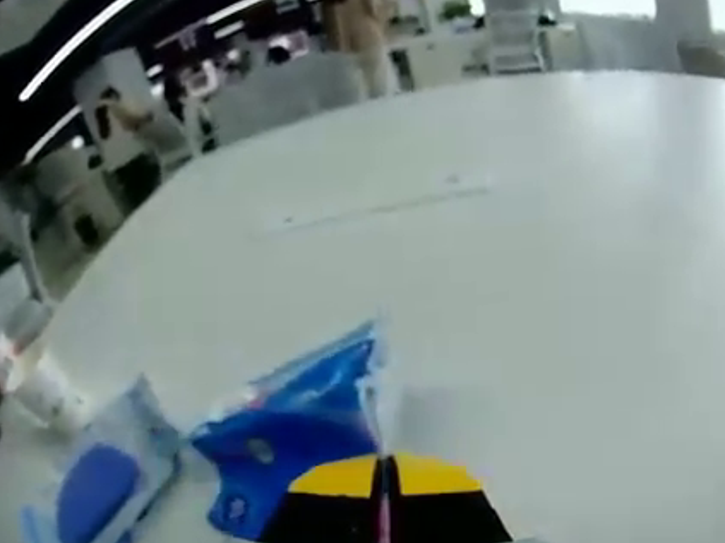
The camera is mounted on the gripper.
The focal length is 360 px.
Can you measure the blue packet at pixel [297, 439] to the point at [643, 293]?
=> Close to 24.1 cm.
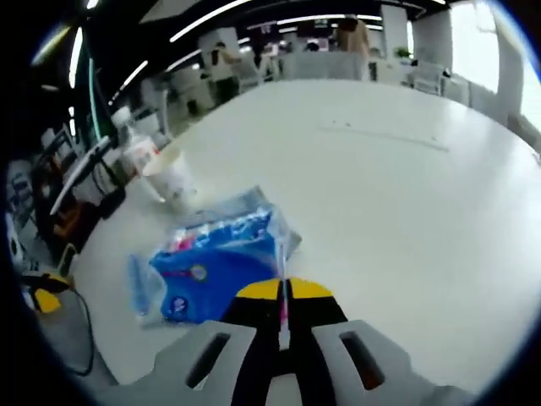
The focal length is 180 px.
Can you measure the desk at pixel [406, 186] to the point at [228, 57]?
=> Close to 315.3 cm.
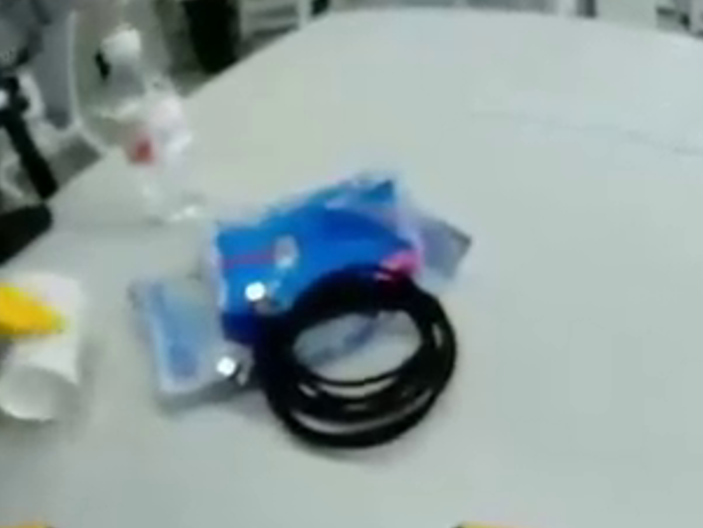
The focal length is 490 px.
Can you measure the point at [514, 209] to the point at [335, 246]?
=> Close to 15.1 cm.
